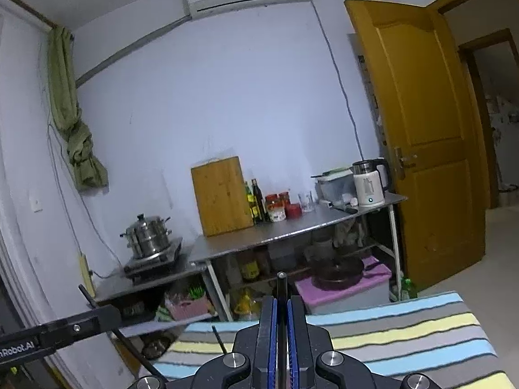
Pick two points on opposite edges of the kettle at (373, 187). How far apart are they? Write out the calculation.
Physical size ≈ 24.7 cm
Edge pixels: (368, 159), (377, 206)
Size in pixels = √((377 - 368)² + (206 - 159)²) = 48 px
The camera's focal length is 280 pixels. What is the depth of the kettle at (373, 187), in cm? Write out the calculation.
Distance from the camera = focal length · physical size / size in pixels = 280 · 24.7 / 48 = 144.1 cm
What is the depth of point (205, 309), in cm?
135.5
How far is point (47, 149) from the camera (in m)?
1.107
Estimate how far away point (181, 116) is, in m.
1.542
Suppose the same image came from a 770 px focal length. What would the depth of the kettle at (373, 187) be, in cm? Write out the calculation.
Distance from the camera = focal length · physical size / size in pixels = 770 · 24.7 / 48 = 396.2 cm
